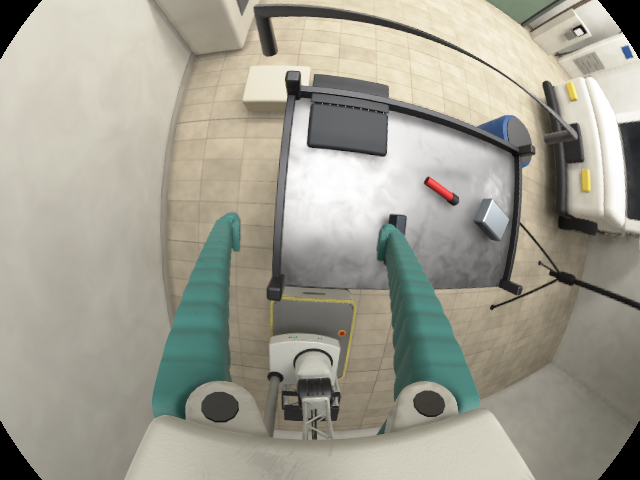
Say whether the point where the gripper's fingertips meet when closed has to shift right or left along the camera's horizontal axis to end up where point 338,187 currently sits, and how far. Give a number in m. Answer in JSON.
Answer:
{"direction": "right", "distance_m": 0.060}

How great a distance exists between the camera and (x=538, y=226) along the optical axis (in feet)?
5.325

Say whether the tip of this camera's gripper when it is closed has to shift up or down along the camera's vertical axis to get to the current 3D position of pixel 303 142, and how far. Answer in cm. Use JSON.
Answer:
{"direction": "up", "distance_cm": 23.4}

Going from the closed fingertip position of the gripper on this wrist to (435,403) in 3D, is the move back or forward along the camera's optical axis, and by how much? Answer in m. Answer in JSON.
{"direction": "back", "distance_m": 0.261}

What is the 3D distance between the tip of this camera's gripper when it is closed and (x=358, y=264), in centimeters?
29.7

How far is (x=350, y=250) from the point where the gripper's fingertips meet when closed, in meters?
0.276

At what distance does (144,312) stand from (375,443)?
5.502 ft

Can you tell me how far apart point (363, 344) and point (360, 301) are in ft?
1.319

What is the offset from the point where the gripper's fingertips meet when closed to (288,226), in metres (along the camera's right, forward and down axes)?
(-0.064, 0.238, -0.025)

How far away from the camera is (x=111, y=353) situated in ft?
2.375

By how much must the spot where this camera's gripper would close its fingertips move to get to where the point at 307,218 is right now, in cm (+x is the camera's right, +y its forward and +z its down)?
(-1.7, 23.9, -4.5)

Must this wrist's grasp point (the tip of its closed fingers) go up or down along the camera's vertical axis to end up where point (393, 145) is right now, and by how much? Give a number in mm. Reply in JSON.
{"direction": "up", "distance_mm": 241}

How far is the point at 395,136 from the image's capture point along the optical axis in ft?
1.715

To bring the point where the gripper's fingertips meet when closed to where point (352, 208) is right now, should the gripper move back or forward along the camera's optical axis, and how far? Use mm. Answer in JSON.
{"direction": "forward", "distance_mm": 242}

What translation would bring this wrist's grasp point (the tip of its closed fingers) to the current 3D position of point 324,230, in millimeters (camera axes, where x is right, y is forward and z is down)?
(25, 246, -15)

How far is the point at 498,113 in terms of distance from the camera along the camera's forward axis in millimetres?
1413

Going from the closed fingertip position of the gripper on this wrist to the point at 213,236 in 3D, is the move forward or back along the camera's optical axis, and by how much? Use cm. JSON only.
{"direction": "back", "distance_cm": 11.3}

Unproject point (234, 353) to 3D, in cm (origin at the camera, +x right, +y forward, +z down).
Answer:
(-71.1, 158.1, 94.4)

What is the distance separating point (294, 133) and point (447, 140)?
1.446ft

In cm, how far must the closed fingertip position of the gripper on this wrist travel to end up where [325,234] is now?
24.9
